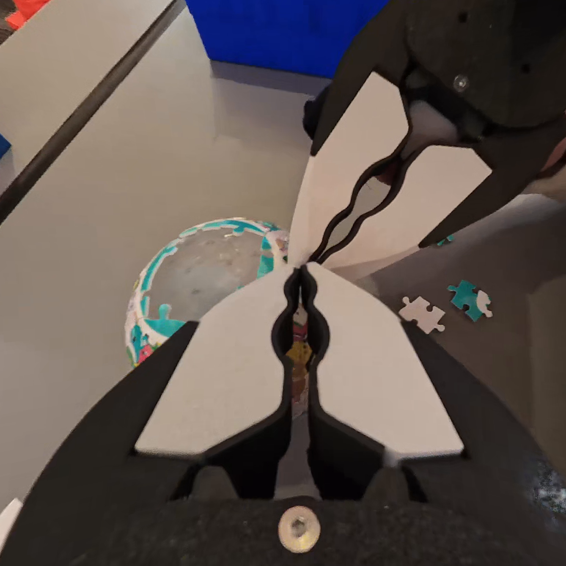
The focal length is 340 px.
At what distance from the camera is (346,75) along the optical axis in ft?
0.459

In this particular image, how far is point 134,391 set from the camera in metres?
0.076

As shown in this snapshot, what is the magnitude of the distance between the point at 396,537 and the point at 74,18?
2.095 ft

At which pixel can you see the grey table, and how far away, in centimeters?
(96, 215), 34.1 centimeters

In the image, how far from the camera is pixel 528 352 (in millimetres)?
257

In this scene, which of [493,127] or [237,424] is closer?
[237,424]

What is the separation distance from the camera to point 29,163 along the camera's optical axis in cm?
37.5

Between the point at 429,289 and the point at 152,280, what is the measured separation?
22.2 cm

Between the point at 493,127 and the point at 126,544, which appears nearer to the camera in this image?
the point at 126,544

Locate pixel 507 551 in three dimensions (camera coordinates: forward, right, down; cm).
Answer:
(4.4, 3.1, 3.7)

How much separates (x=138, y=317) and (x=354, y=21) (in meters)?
0.342

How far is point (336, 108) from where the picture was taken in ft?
0.466

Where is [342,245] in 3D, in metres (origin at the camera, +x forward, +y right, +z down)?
(0.147, 0.026, -0.016)

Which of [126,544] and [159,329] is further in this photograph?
[159,329]

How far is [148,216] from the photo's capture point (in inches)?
13.29

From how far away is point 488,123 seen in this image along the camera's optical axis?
5.19 inches

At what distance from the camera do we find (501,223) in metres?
0.306

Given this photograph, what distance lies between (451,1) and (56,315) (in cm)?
33.6
